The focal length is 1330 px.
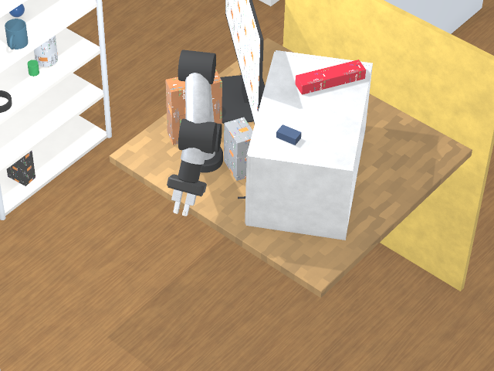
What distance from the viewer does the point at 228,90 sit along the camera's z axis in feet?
14.01

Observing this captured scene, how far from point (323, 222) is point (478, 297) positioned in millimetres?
1112

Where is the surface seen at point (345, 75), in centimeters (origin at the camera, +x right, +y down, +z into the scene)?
(28.6, -32.0, 386.5)

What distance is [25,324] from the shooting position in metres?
4.57

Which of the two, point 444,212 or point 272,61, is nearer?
point 272,61

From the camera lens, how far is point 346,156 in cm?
367.6

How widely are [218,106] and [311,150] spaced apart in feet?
1.54

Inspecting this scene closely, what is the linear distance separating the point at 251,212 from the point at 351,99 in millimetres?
438

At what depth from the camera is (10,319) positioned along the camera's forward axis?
15.025ft

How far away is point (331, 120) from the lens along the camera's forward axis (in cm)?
377.6

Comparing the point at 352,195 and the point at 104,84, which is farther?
the point at 104,84

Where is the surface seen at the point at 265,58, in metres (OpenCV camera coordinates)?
(0.063, -0.421, 4.400)

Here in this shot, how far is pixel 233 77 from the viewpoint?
4.31 meters

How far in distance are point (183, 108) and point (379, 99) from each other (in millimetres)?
672

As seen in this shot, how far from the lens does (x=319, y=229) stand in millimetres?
3825

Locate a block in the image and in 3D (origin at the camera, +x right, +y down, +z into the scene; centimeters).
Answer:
(289, 134), at (11.7, -14.1, 369.8)

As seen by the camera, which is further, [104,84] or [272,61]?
[104,84]

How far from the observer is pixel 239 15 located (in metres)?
4.05
